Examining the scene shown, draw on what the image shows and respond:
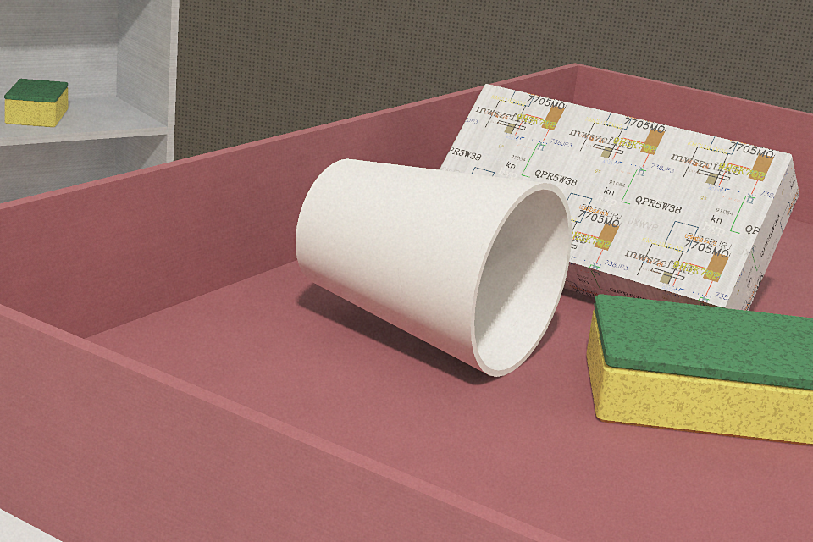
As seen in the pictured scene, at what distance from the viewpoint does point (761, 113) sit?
35.03 inches

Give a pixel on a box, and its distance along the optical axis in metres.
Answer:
[639, 196], 0.691 metres

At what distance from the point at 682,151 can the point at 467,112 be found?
18.5 centimetres

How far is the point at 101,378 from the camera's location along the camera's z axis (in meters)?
0.421

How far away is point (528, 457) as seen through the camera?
1.759ft

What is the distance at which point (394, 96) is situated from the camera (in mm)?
3520

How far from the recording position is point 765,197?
2.182ft

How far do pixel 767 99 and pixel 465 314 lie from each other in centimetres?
295.5

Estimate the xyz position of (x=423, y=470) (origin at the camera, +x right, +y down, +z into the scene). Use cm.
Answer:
(0.7, 7.8, 51.8)

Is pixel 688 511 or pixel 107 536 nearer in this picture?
pixel 107 536

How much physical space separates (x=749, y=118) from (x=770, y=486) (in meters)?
0.418

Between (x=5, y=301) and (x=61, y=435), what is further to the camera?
(x=5, y=301)

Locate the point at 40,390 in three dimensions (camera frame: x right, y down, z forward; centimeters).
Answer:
(-12.2, 4.0, 44.0)

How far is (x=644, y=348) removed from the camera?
0.571 m

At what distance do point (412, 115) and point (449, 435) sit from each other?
0.947 ft

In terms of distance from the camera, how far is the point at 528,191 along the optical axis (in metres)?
0.578

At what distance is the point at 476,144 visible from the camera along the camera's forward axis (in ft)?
2.440

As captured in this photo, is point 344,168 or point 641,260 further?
point 641,260
